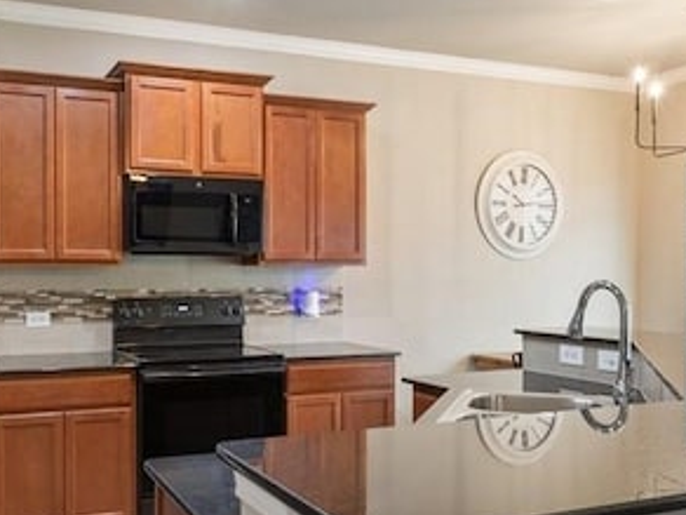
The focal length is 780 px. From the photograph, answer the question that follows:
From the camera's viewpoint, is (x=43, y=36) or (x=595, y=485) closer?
(x=595, y=485)

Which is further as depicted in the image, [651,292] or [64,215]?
[651,292]

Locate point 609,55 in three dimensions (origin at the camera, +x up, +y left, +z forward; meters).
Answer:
(1.30, -1.69, 5.33)

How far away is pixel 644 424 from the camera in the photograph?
5.38 feet

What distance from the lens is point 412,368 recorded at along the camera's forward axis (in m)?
5.20

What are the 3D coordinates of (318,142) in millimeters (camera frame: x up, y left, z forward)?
(652, 154, 4471)

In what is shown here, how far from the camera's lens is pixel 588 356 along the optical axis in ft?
10.6

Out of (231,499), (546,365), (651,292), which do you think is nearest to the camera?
(231,499)

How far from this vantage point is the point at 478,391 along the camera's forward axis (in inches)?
112

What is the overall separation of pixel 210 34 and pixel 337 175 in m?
1.09

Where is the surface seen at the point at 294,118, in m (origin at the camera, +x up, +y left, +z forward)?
(0.78, 0.28, 4.40)

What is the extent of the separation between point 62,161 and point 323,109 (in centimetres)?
152

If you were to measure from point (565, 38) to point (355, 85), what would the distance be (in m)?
1.27

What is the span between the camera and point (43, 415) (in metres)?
3.43

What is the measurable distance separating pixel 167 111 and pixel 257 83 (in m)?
0.53

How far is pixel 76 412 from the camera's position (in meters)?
3.51

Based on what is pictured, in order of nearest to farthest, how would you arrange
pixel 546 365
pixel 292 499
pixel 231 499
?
1. pixel 292 499
2. pixel 231 499
3. pixel 546 365

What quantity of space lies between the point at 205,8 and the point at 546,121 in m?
2.68

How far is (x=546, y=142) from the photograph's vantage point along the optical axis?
5.71 meters

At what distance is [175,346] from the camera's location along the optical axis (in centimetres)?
422

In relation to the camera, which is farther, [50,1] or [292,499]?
[50,1]

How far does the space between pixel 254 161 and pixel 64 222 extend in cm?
106

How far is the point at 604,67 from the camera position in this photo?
5642 mm
